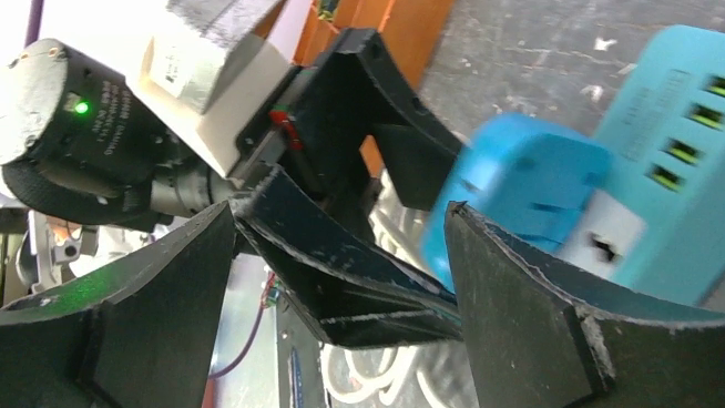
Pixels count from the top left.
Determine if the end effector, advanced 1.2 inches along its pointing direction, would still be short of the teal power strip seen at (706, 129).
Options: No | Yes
No
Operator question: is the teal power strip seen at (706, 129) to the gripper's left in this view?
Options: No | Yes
No
